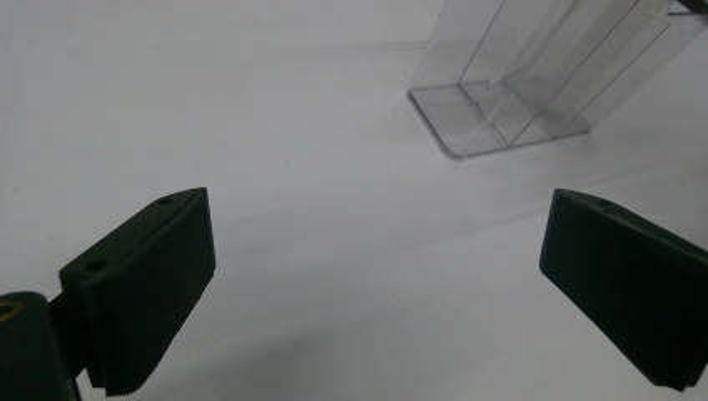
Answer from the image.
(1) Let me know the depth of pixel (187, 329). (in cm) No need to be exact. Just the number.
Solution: 12
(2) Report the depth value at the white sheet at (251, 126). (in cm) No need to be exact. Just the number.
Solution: 18
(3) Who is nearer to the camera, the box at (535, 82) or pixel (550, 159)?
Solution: box at (535, 82)
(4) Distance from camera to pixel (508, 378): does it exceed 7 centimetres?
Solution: Yes.
